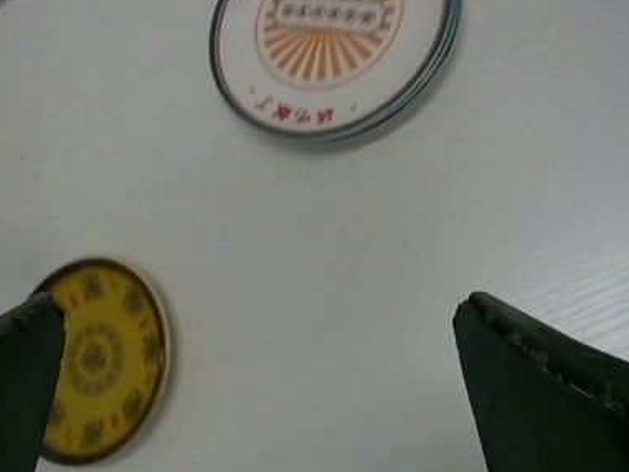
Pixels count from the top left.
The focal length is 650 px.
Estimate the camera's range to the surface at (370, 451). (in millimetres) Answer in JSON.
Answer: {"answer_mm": 401}
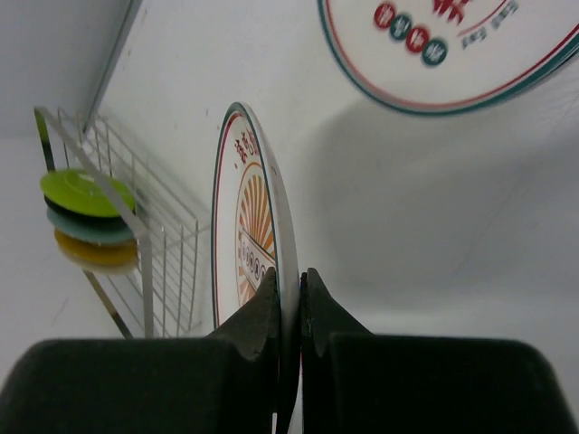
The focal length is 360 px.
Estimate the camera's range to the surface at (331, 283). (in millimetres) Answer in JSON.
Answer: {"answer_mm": 363}
